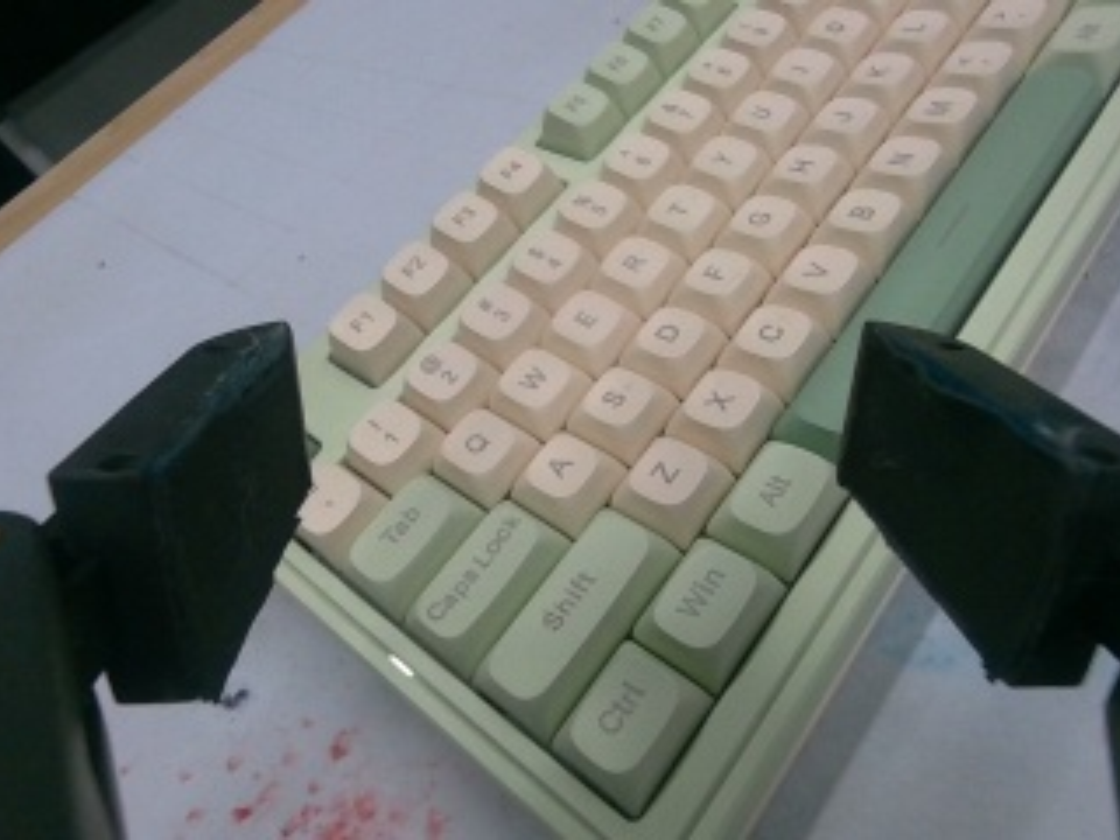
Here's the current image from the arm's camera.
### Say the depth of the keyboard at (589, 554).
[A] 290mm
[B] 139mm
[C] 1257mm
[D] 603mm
[B] 139mm

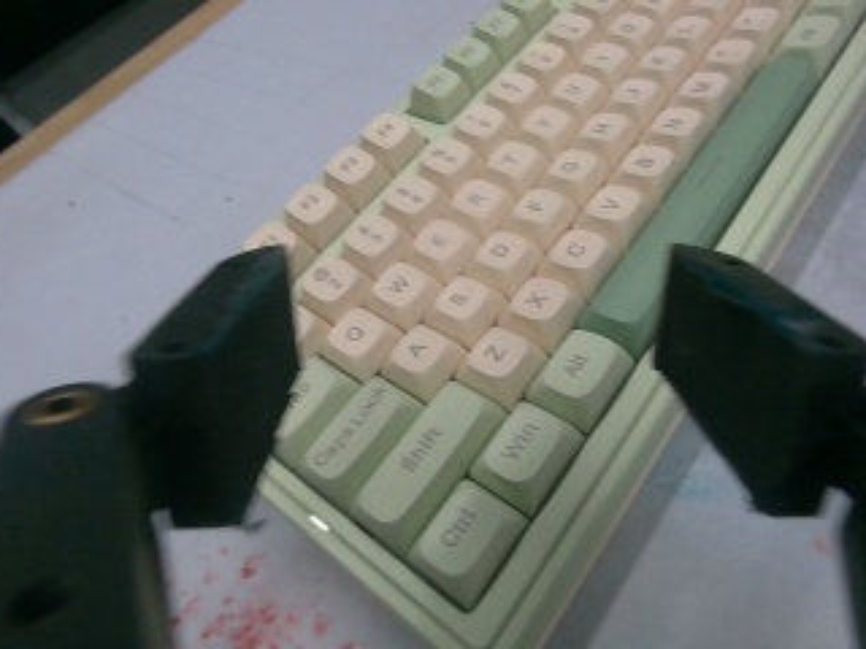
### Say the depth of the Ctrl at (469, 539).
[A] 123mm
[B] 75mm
[A] 123mm

